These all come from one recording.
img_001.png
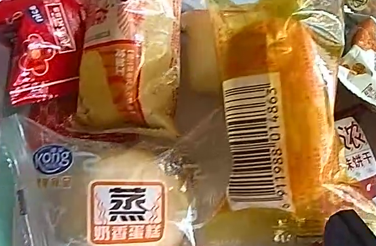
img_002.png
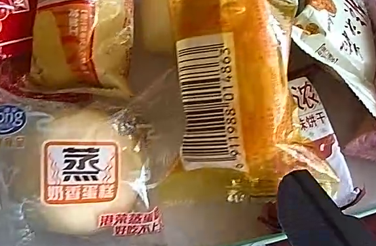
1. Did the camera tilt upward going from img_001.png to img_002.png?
no
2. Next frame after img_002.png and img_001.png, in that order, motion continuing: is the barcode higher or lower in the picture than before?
lower
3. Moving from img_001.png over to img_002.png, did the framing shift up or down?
down
